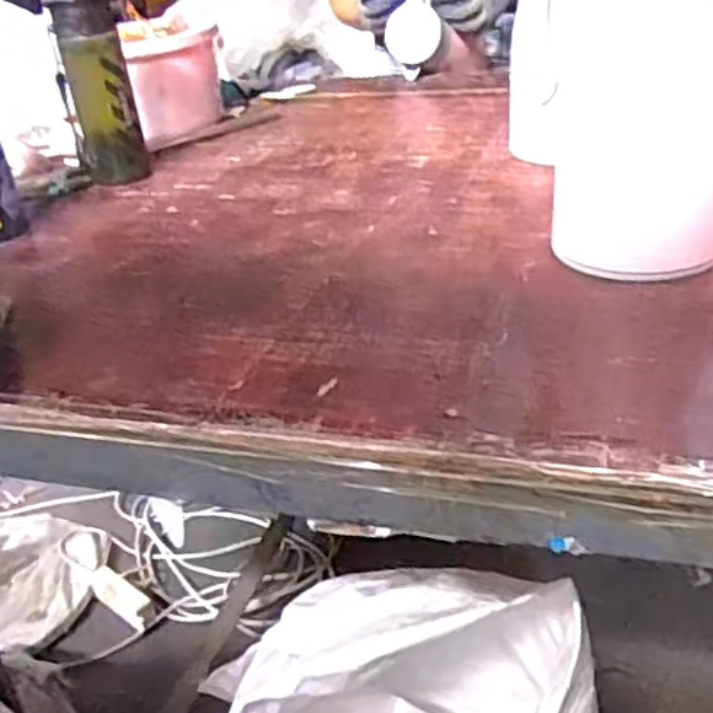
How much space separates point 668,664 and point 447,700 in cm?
30.1

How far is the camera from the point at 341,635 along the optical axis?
80.4 centimetres

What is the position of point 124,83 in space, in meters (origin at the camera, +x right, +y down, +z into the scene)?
(-0.268, -0.315, 0.966)

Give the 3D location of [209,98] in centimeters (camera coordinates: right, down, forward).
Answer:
(-21.0, -37.1, 119.6)

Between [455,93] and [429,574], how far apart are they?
75.8 cm

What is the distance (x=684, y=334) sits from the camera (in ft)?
1.84

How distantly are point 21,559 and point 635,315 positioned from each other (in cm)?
119.0

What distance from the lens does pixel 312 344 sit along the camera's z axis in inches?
23.84

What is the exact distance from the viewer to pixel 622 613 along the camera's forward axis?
111.5cm

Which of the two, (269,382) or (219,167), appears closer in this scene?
(269,382)

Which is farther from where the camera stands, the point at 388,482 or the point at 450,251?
the point at 450,251

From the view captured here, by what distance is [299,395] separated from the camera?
0.55m

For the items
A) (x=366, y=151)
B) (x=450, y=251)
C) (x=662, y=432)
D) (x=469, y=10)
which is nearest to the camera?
(x=662, y=432)

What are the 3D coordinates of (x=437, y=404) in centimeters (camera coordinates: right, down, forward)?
(5.1, 3.0, 51.7)

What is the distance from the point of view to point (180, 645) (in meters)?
1.35

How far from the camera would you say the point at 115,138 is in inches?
40.29

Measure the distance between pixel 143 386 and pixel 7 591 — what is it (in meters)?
0.97

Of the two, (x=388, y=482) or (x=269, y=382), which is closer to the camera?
(x=388, y=482)

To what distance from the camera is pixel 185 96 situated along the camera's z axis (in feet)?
3.80

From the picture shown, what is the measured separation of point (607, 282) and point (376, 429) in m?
0.26

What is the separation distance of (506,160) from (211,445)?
22.22 inches

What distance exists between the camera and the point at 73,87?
1.00 m

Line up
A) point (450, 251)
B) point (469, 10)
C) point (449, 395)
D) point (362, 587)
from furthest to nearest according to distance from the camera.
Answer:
point (469, 10)
point (362, 587)
point (450, 251)
point (449, 395)
